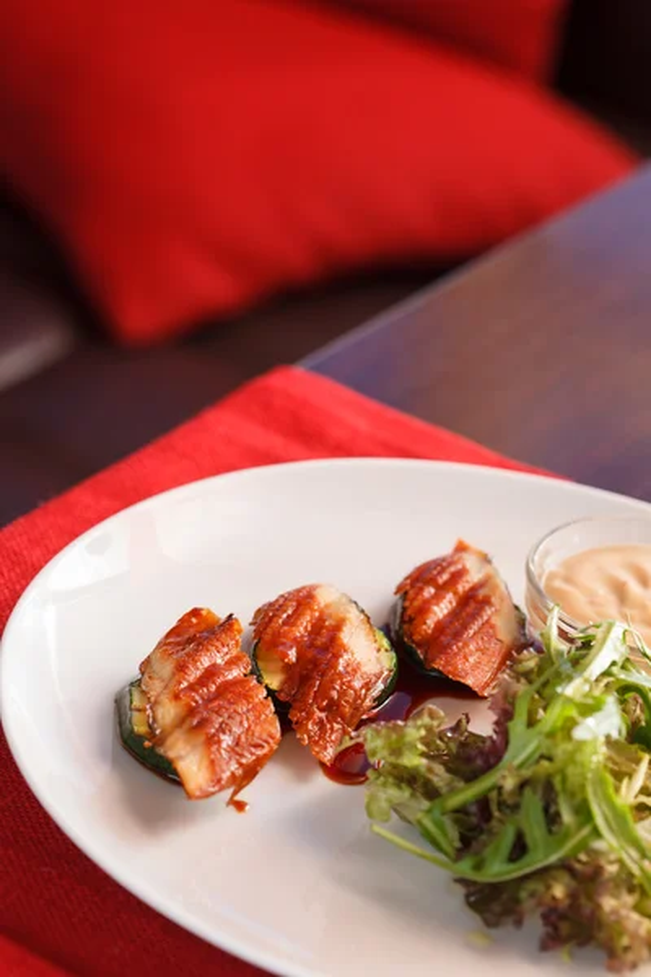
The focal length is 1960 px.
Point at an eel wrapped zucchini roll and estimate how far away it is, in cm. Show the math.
Position in the image: (199, 709)
Edge pixels: (184, 614), (214, 793)
Apparent size = √((214 − 184)² + (793 − 614)²) = 181 px
Physical size ≈ 5.5 cm
Distance = focal length × physical size / apparent size = 1960 × 5.5 / 181 = 59.6 cm
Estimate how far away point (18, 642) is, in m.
0.62
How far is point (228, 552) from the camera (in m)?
0.69
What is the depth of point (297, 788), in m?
0.60
